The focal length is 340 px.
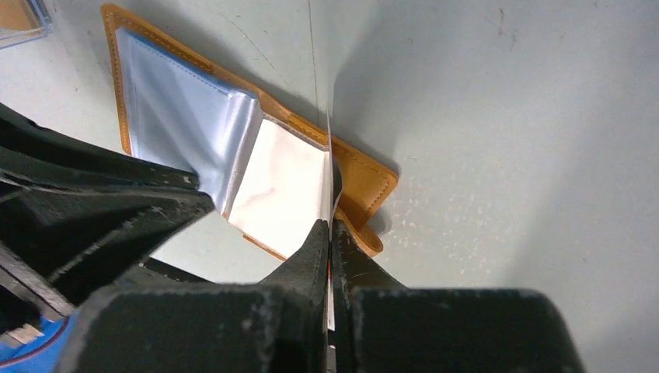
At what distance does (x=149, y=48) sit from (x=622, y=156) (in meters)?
0.20

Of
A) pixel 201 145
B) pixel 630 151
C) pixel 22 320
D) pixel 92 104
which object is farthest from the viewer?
pixel 92 104

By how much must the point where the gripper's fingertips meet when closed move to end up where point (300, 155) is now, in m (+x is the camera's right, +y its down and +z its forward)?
(-0.016, -0.034, 0.022)

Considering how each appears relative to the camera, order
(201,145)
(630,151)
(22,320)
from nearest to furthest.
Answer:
(630,151) → (22,320) → (201,145)

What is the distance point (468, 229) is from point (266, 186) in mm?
113

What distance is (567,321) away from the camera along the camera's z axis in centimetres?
16.8

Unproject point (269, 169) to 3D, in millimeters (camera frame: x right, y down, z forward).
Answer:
(-35, -11, 186)

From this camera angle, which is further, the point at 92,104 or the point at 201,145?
the point at 92,104

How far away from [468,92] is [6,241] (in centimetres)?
18.2

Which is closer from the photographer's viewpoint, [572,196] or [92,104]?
[572,196]

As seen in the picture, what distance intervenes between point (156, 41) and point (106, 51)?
4.4 cm

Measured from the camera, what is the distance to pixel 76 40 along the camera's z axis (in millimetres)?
185

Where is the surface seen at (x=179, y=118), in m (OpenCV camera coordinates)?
(-0.084, -0.038, 0.183)

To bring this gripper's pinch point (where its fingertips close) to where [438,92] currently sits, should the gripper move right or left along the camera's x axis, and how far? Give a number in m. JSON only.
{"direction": "right", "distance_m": 0.041}

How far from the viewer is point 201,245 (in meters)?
0.27

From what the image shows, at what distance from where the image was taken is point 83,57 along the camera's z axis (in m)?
0.19

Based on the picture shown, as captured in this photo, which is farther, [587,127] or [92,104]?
[92,104]

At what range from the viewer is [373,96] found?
138mm

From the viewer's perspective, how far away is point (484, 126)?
12.8 cm

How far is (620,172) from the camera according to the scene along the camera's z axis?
0.12 m

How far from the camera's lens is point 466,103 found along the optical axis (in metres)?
0.12

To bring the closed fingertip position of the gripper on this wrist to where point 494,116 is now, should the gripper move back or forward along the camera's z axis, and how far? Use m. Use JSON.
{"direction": "back", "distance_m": 0.025}

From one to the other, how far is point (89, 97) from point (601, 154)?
0.27 meters

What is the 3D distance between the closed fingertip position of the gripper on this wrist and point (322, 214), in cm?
3.7

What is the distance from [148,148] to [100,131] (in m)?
0.05

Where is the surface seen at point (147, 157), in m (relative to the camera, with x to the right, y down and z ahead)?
(-0.117, -0.019, 0.210)

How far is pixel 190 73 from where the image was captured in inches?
6.29
